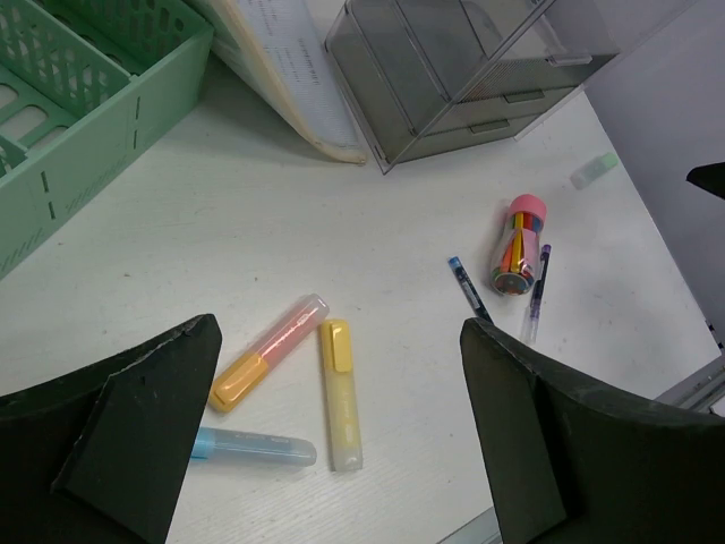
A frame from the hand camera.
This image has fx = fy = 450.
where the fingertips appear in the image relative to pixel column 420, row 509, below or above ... above
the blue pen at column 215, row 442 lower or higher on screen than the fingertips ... lower
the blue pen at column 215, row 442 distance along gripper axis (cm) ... 1.8
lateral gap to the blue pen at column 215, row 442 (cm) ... left 8.6
